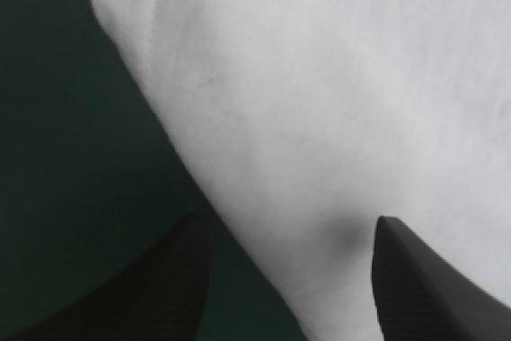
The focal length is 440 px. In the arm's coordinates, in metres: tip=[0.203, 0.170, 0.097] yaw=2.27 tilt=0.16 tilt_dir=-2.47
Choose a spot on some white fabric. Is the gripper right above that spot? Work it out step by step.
White fabric: at (334, 81)
Going straight down, the gripper lands at: (290, 224)
Gap right in the image ≈ 0.012 m
Gap up in the image ≈ 0.045 m
Image right, in the arm's axes = (cos(yaw), sin(yaw)) = (cos(2.27), sin(2.27)) = (-0.644, 0.765)
Image up, in the arm's axes = (-sin(yaw), cos(yaw)) = (-0.765, -0.644)
Move = gap right × image right + gap up × image up = 0.012 × (-0.644, 0.765) + 0.045 × (-0.765, -0.644) = (-0.042, -0.020) m
New position = tip + move = (0.203, 0.170) + (-0.042, -0.020) = (0.161, 0.150) m
Length of the move = √((-0.042)² + (-0.020)²) = 0.047 m
Lined up (within 0.02 m)? 0.047 ≥ 0.02, so no
